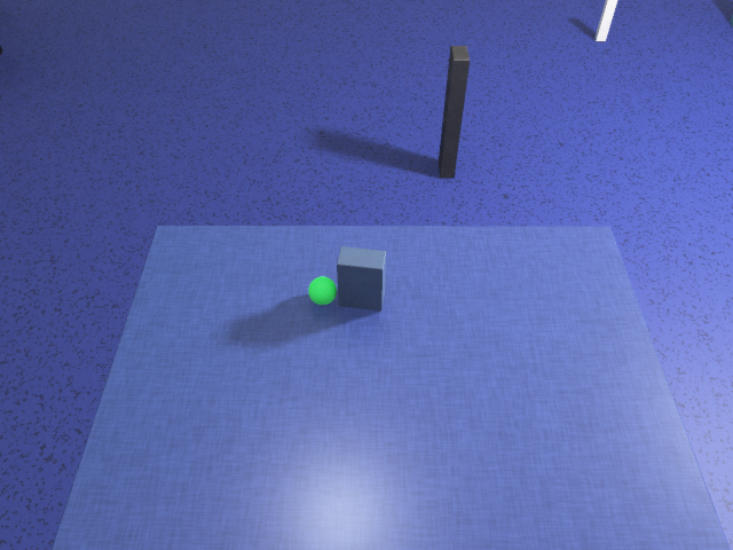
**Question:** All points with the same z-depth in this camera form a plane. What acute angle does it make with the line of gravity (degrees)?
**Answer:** 48

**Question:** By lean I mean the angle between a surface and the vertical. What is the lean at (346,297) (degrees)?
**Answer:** 0

